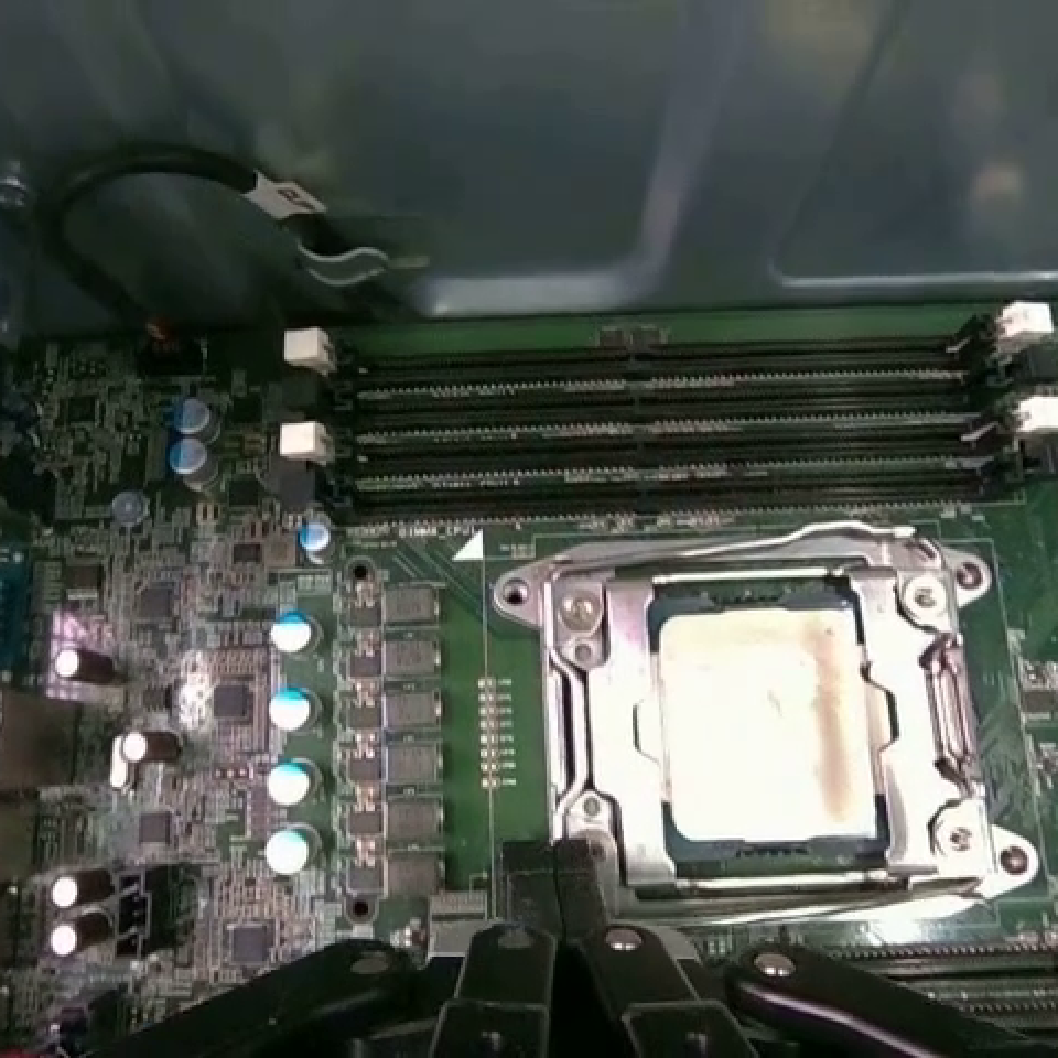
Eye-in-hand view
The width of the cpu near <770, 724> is 4.0 centimetres.
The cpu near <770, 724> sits 16.7 centimetres from the camera.
